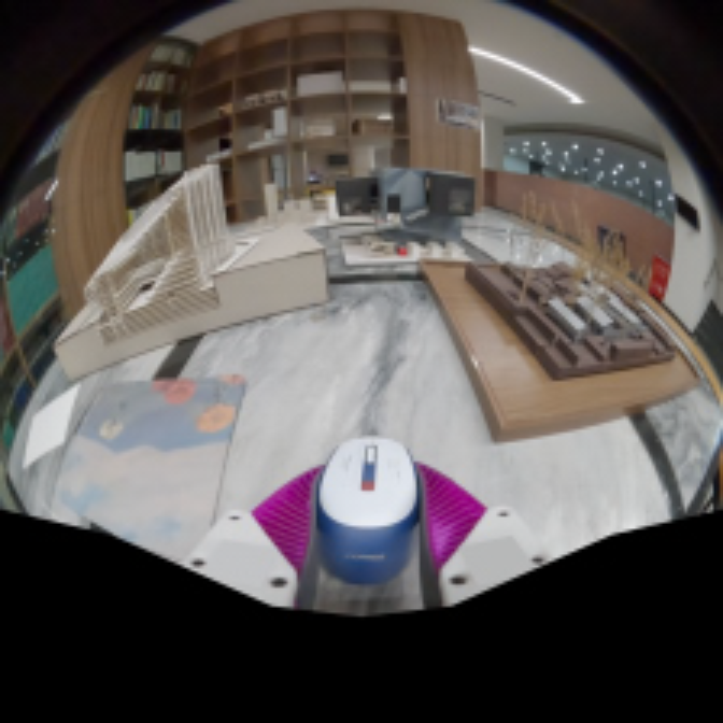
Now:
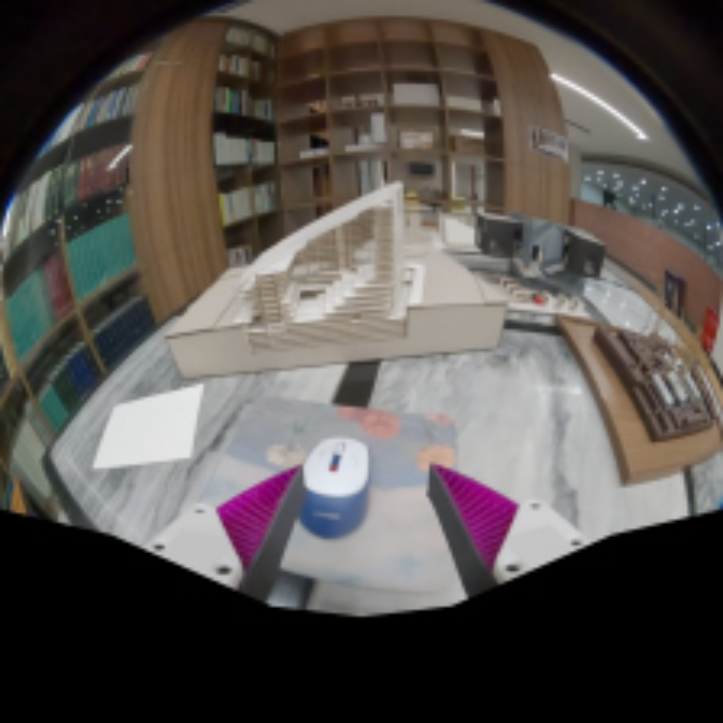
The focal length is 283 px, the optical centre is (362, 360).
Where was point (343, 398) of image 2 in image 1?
[163, 373]
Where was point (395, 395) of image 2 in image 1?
[203, 362]
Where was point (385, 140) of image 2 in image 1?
[286, 133]
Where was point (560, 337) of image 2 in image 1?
[420, 282]
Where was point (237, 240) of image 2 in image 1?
hidden
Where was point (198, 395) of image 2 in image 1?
[75, 392]
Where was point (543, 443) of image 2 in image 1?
[353, 393]
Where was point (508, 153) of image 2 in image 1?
[412, 129]
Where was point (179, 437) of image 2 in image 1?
[58, 428]
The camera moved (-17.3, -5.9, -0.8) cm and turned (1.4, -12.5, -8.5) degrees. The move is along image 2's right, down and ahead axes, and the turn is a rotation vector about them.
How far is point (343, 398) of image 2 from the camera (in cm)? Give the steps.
In image 1: (163, 373)
Lens distortion: too large to triangulate
Estimated depth ≈ 37.0 cm
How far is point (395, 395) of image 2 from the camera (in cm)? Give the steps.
In image 1: (203, 362)
Lens distortion: too large to triangulate
Estimated depth ≈ 36.9 cm
